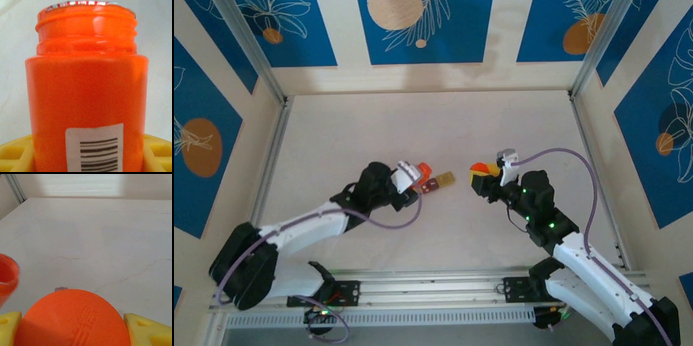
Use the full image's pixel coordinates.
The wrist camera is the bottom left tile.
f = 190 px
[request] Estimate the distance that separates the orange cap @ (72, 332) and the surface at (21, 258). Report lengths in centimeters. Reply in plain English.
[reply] Straight-line distance, the orange cap @ (72, 332) to the surface at (21, 258): 47.7 cm.
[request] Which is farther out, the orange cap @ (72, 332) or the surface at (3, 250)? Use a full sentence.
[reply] Of the orange cap @ (72, 332) and the surface at (3, 250), the more distant from the viewpoint is the surface at (3, 250).
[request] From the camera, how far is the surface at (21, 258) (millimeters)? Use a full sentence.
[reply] In this image, the depth of the surface at (21, 258) is roughly 522 mm.
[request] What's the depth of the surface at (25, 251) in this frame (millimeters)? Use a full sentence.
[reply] The distance from the camera to the surface at (25, 251) is 542 mm.
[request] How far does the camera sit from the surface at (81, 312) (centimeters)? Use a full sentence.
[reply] Looking through the camera, the surface at (81, 312) is about 8.4 cm away.
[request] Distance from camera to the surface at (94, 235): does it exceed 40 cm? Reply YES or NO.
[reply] YES
